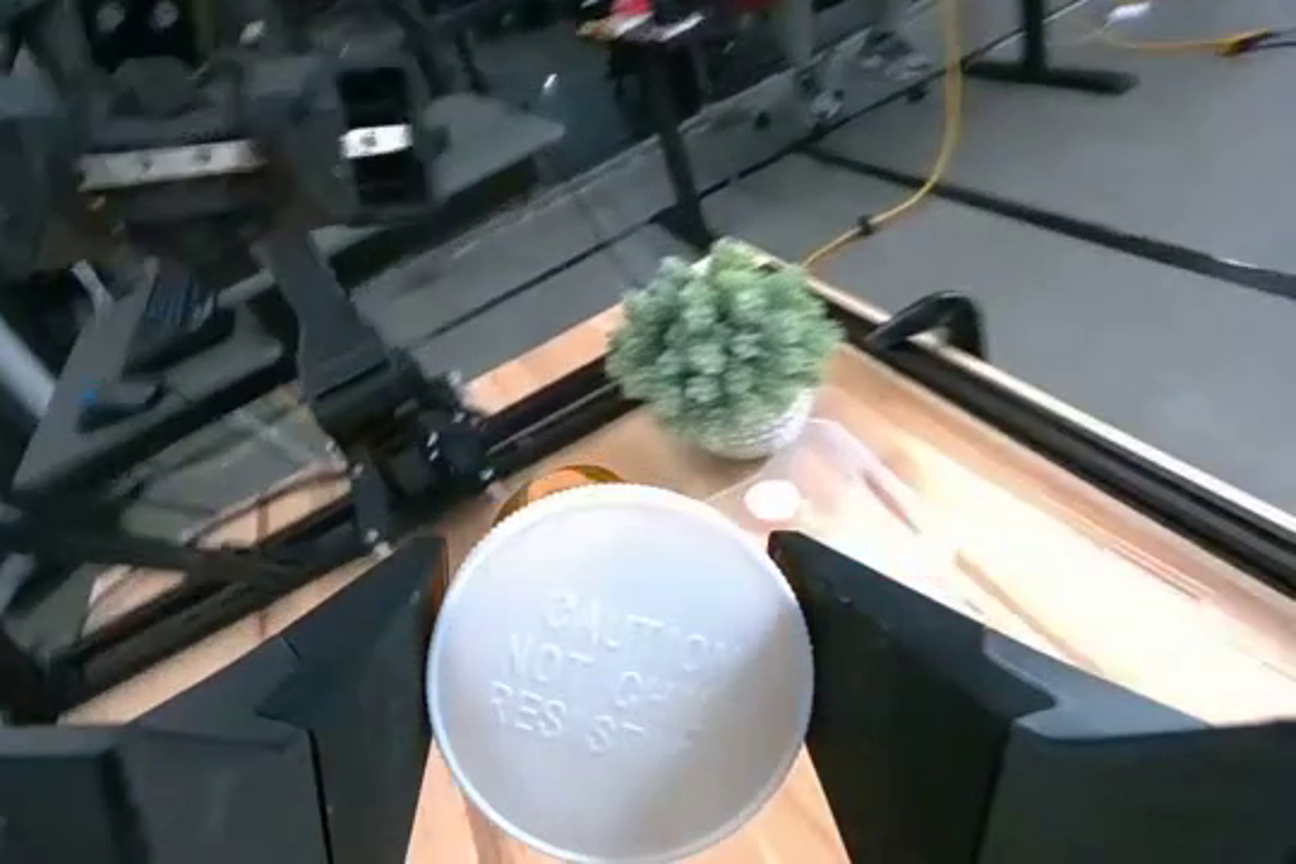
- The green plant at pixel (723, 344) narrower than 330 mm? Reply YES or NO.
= YES
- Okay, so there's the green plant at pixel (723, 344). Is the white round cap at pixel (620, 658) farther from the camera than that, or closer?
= closer
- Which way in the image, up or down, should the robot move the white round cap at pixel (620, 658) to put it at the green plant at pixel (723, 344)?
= up
